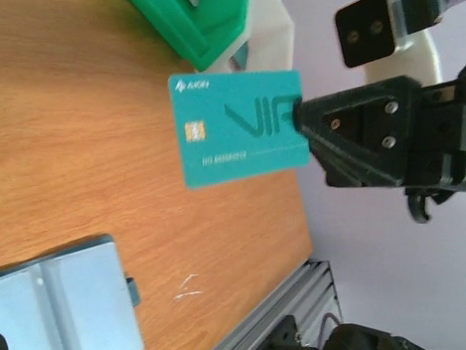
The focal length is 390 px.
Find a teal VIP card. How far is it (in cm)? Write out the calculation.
Position in the image: (235, 131)
Edge pixels: (232, 74), (250, 176)
Span in pixels = √((250 - 232)² + (176 - 74)²) = 104 px
Actual span ≈ 5.2 cm
Depth = focal length × actual span / span in pixels = 390 × 5.2 / 104 = 19.5 cm
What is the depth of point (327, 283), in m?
0.736
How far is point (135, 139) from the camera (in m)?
0.384
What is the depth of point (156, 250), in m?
0.385
